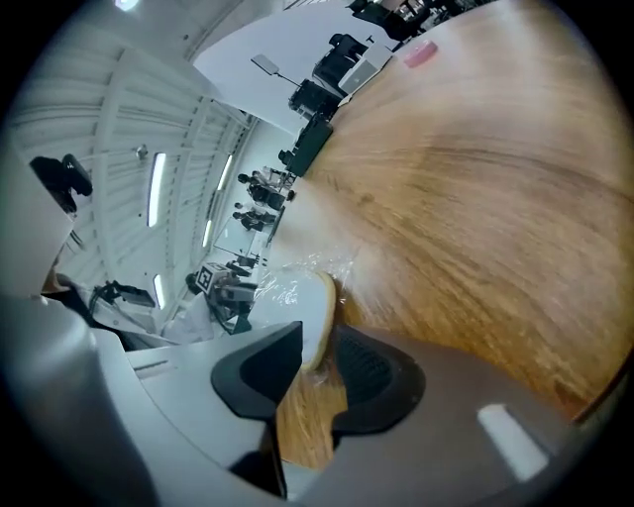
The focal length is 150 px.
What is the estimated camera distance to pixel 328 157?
360mm

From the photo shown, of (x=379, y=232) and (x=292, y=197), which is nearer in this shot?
(x=379, y=232)

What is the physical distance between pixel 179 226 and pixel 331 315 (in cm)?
476.2

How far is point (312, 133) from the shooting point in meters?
0.474

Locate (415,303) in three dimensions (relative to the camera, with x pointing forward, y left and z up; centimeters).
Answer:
(7.4, -5.5, -3.0)

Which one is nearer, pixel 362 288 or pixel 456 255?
pixel 456 255

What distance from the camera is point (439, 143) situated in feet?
0.275

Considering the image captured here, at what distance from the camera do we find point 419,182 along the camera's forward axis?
95 millimetres

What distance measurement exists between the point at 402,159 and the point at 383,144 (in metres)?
0.058

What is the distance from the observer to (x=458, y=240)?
63 millimetres

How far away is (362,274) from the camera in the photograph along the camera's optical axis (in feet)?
0.396

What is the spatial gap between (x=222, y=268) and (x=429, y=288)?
460mm

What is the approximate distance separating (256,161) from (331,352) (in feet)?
17.409

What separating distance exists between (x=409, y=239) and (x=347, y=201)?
111 millimetres

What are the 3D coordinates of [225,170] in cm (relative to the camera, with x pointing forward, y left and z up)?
(396.0, 296.6, 255.9)

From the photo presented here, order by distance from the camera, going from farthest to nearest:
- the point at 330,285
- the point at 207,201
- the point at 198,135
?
the point at 207,201 → the point at 198,135 → the point at 330,285

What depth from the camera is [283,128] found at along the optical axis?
1949 millimetres

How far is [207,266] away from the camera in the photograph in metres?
0.344

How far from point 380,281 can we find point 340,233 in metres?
0.086

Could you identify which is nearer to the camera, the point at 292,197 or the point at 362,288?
the point at 362,288

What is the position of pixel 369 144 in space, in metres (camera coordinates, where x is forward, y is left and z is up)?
(0.186, -0.074, 0.158)

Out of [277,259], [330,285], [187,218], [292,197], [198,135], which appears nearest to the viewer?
[330,285]

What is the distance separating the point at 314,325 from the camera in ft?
0.450
